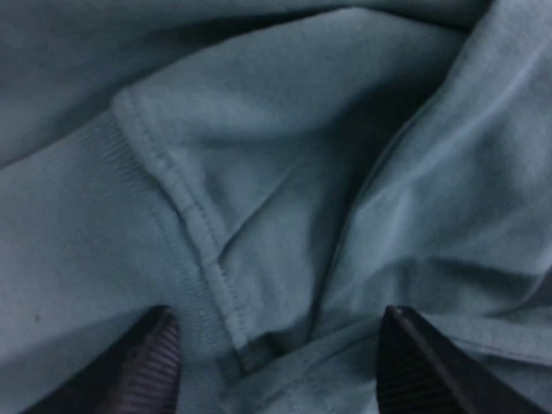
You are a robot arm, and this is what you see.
Q: Tell me how far into the scene point (92, 72) sits, measured from the camera.
A: It's 106 mm away.
Q: Camera distance of point (35, 149)?
A: 108 mm or so.
Q: So how far away from us is point (15, 127) in this picture?
A: 106 mm, roughly.
Q: So how far away from us is point (33, 333) in this picture?
A: I'd say 112 mm.
Q: Check whether the distance from the camera to point (4, 256) is below 50 mm.
A: nope
Q: what depth is point (421, 95) at
A: 117 mm.
